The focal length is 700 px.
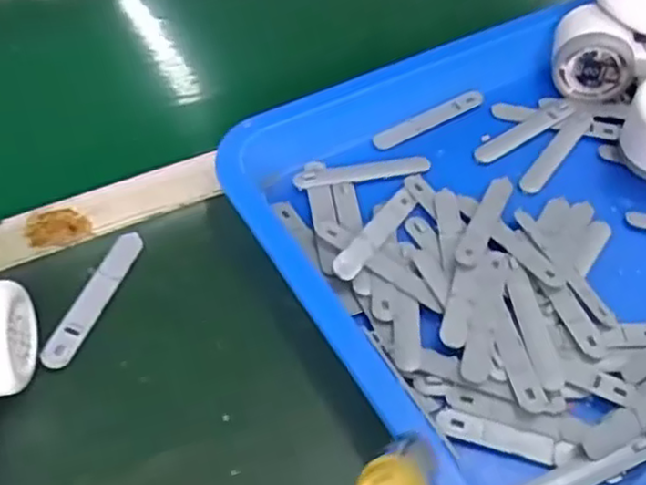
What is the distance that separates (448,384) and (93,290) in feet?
0.69

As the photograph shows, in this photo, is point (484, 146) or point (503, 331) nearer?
point (503, 331)

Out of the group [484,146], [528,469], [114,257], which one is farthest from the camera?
[484,146]

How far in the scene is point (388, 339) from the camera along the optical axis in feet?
1.26

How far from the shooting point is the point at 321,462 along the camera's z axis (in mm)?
347

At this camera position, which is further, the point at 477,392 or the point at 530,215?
the point at 530,215

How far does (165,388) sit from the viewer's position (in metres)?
0.38

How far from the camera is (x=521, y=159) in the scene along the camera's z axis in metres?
0.48

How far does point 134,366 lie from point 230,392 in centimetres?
5.7

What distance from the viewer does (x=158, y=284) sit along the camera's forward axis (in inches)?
16.58

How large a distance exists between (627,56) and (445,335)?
0.866ft

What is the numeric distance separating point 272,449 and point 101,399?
96 millimetres

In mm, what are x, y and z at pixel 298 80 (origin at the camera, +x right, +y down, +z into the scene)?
(-39, -262, 1132)

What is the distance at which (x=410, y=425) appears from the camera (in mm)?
329

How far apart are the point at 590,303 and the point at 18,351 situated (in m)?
0.31

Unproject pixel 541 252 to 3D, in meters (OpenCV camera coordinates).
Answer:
(0.135, 0.006, 0.424)

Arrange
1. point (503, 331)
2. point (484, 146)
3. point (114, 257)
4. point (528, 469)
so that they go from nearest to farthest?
point (528, 469) < point (503, 331) < point (114, 257) < point (484, 146)

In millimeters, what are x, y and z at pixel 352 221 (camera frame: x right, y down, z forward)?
(19, -14, 443)

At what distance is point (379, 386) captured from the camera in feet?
1.12

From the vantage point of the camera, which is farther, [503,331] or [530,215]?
[530,215]

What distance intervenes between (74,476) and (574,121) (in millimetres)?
398

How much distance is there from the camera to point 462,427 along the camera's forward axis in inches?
14.06

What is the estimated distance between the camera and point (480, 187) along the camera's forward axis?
18.36 inches
